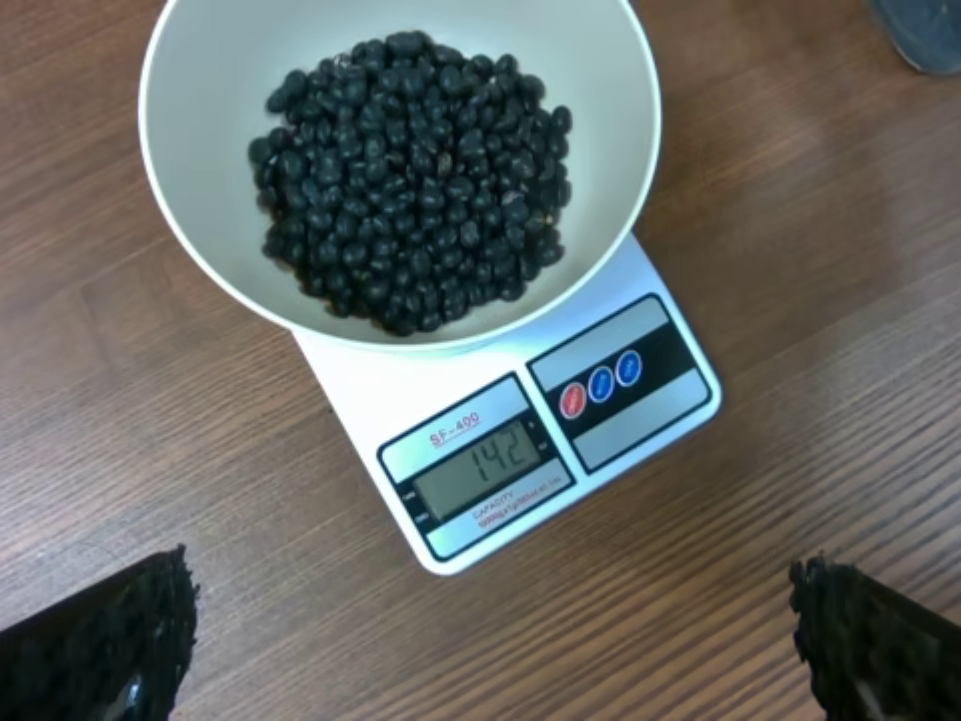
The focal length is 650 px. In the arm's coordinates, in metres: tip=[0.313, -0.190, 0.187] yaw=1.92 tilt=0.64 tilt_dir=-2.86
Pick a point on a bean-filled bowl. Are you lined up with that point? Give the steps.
Bean-filled bowl: at (199, 241)
Going straight down, the gripper lands at: (484, 522)
Offset right in the picture ≈ -0.093 m
Offset up in the picture ≈ 0.090 m
Picture right, in the arm's axes = (cos(yaw), sin(yaw)) = (cos(1.92), sin(1.92)) = (-0.342, 0.940)
Picture up, in the arm's axes = (-sin(yaw), cos(yaw)) = (-0.940, -0.342)
Move = offset right × picture right + offset up × picture up = -0.093 × (-0.342, 0.940) + 0.090 × (-0.940, -0.342) = (-0.053, -0.118) m
Goal = tip + move = (0.313, -0.190) + (-0.053, -0.118) = (0.260, -0.308) m
Length of the move = √((-0.053)² + (-0.118)²) = 0.129 m
Lined up (within 0.02 m)? 0.129 ≥ 0.02, so no
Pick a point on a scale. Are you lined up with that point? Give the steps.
Scale: at (369, 389)
Going straight down, the gripper lands at: (484, 522)
Offset right in the picture ≈ -0.049 m
Offset up in the picture ≈ 0.054 m
Picture right, in the arm's axes = (cos(yaw), sin(yaw)) = (cos(1.92), sin(1.92)) = (-0.342, 0.940)
Picture up, in the arm's axes = (-sin(yaw), cos(yaw)) = (-0.940, -0.342)
Move = offset right × picture right + offset up × picture up = -0.049 × (-0.342, 0.940) + 0.054 × (-0.940, -0.342) = (-0.034, -0.065) m
Goal = tip + move = (0.313, -0.190) + (-0.034, -0.065) = (0.279, -0.255) m
Length of the move = √((-0.034)² + (-0.065)²) = 0.073 m
Lined up (within 0.02 m)? 0.073 ≥ 0.02, so no
